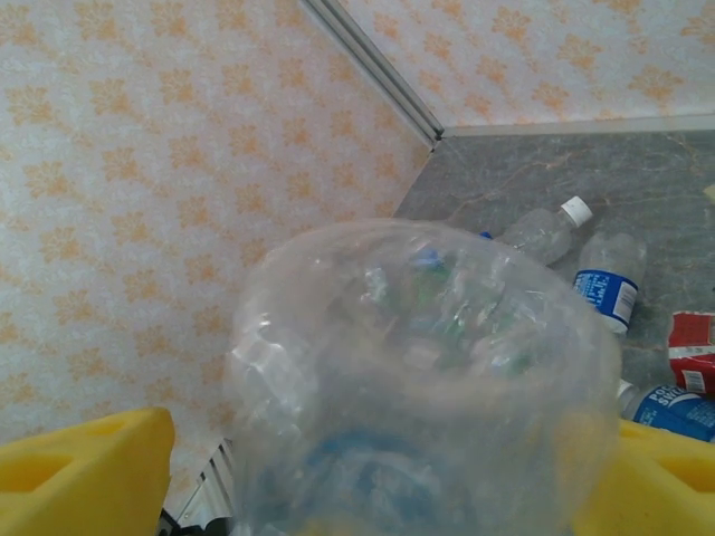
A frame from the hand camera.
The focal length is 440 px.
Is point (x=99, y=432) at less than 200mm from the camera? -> Yes
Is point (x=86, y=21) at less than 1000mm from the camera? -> Yes
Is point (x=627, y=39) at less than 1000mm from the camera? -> Yes
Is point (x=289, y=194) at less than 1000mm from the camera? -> Yes
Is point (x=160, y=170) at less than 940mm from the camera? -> Yes
